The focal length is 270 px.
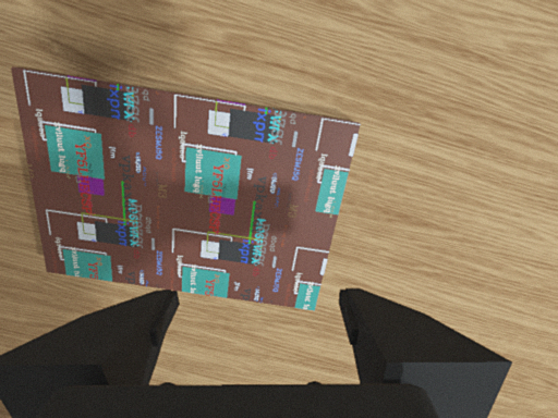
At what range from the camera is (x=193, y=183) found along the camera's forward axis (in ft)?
0.648

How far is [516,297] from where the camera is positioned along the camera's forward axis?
24.1cm

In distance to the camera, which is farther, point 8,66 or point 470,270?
point 470,270

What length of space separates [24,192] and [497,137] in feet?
1.190

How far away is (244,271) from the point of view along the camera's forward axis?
0.730 feet

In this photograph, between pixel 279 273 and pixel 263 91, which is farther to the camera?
pixel 279 273

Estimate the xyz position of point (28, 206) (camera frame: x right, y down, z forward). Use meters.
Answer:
(-0.205, -0.002, 0.225)

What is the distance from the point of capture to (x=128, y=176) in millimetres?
197

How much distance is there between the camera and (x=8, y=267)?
24.6 centimetres

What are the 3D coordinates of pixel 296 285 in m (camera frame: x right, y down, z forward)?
(0.015, 0.063, 0.226)

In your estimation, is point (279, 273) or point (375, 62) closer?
point (375, 62)

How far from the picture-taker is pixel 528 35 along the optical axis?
0.173 metres

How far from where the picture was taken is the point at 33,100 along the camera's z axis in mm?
181

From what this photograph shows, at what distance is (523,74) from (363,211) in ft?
0.446

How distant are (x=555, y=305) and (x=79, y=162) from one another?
0.407 meters

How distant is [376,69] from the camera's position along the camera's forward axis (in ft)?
0.597

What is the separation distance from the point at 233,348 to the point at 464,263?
0.226 metres
